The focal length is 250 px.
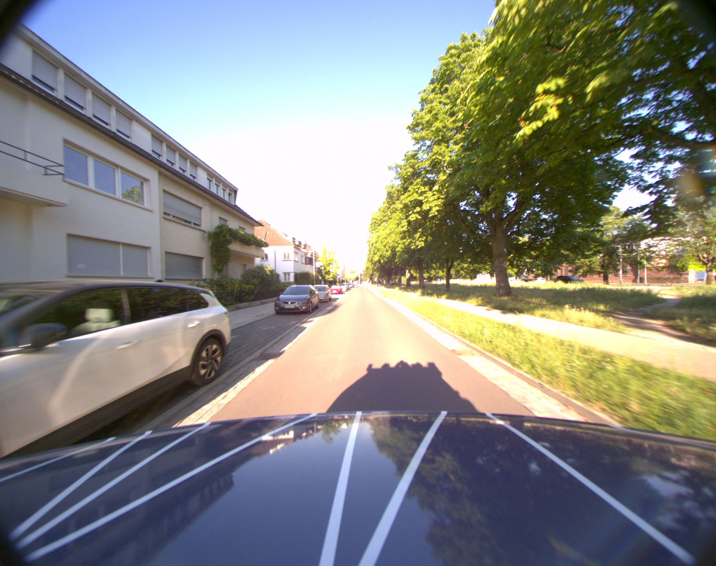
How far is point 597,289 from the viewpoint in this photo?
42.8ft

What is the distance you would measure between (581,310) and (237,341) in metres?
10.7

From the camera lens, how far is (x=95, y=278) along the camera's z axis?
9.01 metres

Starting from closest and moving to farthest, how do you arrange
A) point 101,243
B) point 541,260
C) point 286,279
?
point 101,243 < point 286,279 < point 541,260

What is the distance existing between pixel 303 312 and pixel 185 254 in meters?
7.84

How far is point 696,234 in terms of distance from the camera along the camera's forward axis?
24342mm

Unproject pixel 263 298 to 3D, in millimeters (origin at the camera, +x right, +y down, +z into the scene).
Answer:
(-6989, 944, 18226)

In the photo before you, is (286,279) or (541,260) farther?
(541,260)

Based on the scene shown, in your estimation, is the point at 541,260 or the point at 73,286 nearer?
the point at 73,286

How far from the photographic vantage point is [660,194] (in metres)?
7.98

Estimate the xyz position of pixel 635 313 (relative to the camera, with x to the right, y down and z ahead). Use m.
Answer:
(8.26, 0.82, 7.53)

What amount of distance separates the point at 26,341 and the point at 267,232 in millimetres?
37750

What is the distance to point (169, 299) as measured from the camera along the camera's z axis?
3563 mm

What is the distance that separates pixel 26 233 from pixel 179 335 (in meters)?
8.45

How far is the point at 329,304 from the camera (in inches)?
746

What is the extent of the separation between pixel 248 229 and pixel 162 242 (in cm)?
1029

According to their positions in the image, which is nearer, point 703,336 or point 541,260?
point 703,336

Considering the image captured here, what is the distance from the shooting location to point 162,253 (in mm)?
12392

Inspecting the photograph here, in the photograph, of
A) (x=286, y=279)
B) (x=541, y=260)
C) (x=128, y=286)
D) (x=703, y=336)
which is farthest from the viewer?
(x=541, y=260)

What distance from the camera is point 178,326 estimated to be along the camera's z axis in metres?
3.48

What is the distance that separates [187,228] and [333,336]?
1198 cm

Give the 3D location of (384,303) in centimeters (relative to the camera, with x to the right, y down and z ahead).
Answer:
(151, 109, 1543)

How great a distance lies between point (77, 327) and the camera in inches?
107
